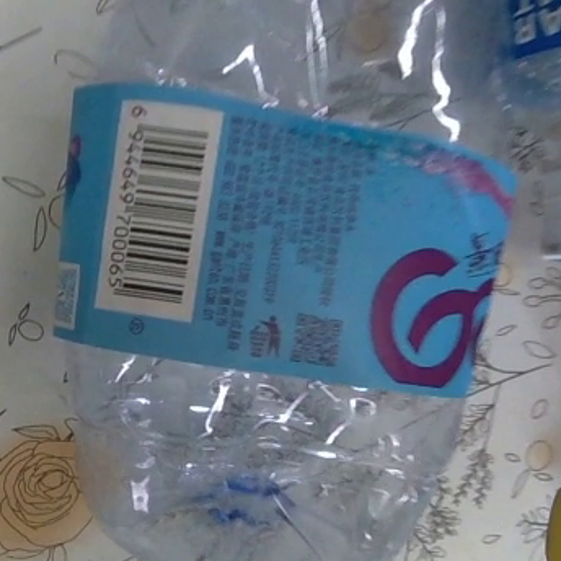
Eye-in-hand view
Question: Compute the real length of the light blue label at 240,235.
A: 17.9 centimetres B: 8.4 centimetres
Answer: B

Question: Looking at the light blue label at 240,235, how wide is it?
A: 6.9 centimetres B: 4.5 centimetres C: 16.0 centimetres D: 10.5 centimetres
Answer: B

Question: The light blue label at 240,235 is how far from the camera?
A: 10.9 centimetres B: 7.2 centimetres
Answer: A

